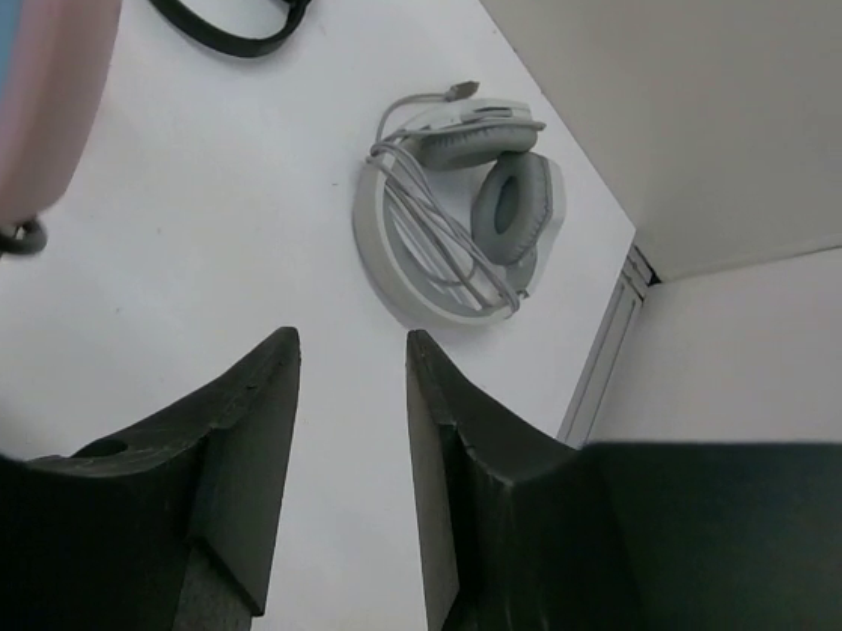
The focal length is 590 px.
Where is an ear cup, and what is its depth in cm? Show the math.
Pixel: (512, 210)
Endpoints: (488, 257), (539, 155)
Span in the image = √((539 − 488)² + (257 − 155)²) = 114 px
True span ≈ 10.7 cm
Distance = focal length × true span ÷ span in the image = 590 × 10.7 ÷ 114 = 55.4 cm
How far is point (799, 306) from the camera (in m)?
0.660
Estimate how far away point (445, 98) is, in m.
0.623
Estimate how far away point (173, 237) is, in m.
0.417
